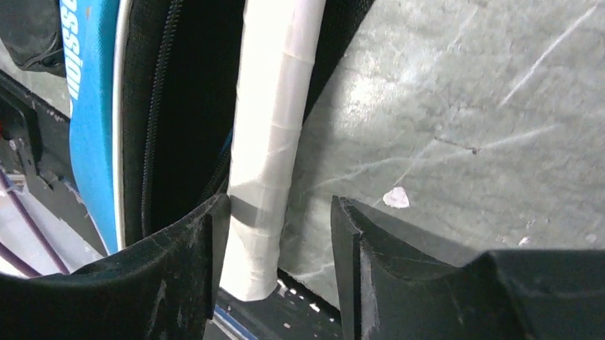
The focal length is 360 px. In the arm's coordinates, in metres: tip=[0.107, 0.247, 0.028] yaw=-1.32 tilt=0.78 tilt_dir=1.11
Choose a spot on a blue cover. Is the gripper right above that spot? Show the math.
Blue cover: pixel (88, 12)
Spot straight below the gripper: (281, 203)
Offset right in the image ≈ -0.079 m
Offset up in the image ≈ 0.074 m
Image right, in the arm's axes = (cos(yaw), sin(yaw)) = (cos(-1.32), sin(-1.32)) = (0.248, -0.969)
Image up, in the arm's axes = (-sin(yaw), cos(yaw)) = (0.969, 0.248)
Move = offset right × image right + offset up × image up = -0.079 × (0.248, -0.969) + 0.074 × (0.969, 0.248) = (0.052, 0.095) m
Target = tip + move = (0.107, 0.247) + (0.052, 0.095) = (0.159, 0.342) m
Length of the move = √(0.052² + 0.095²) = 0.108 m
Lined up (within 0.02 m)? 0.108 ≥ 0.02, so no
